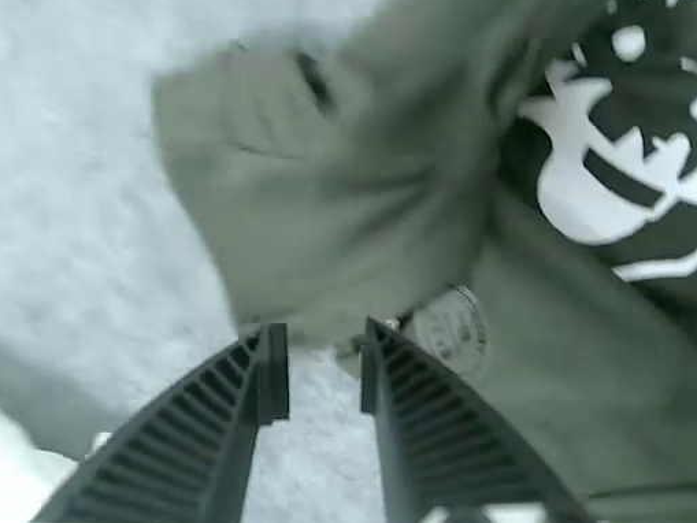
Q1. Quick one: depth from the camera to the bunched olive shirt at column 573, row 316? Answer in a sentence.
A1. In this image, the depth of the bunched olive shirt at column 573, row 316 is roughly 224 mm.

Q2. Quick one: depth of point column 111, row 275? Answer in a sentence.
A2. In this image, the depth of point column 111, row 275 is roughly 285 mm.

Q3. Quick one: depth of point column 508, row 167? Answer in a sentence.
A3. In this image, the depth of point column 508, row 167 is roughly 230 mm.

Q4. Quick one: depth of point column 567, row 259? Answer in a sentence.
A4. In this image, the depth of point column 567, row 259 is roughly 224 mm.

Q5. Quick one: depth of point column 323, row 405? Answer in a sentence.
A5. In this image, the depth of point column 323, row 405 is roughly 251 mm.

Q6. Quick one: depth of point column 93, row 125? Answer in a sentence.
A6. In this image, the depth of point column 93, row 125 is roughly 291 mm.

